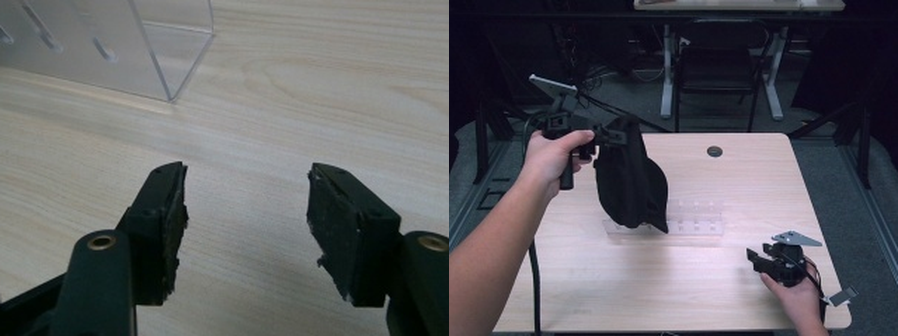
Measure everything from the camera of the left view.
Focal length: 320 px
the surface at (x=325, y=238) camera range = 87 millimeters
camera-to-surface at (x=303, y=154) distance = 162 millimeters
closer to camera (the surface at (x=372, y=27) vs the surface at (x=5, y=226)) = The surface at (x=5, y=226)
